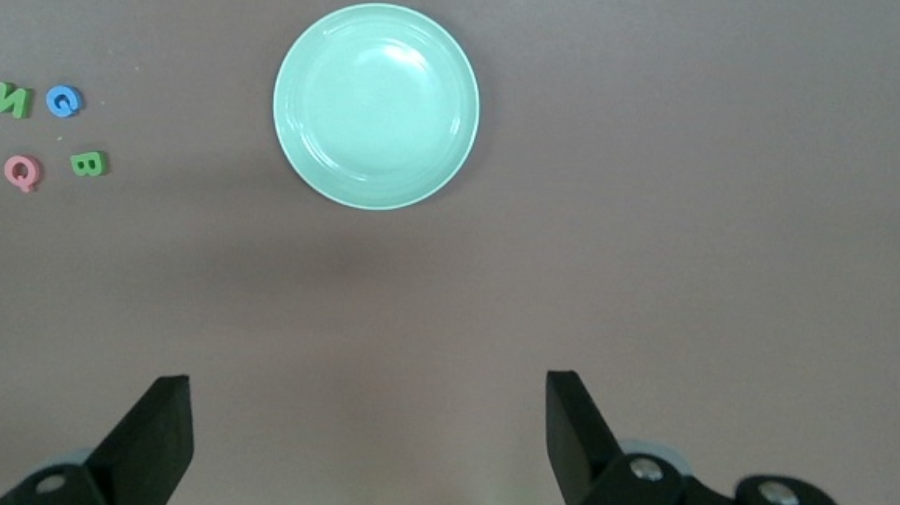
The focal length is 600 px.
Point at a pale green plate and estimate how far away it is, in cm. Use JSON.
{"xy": [376, 106], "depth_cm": 59.8}
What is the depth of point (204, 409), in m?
0.661
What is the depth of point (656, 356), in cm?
63.1
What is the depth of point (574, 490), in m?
0.125
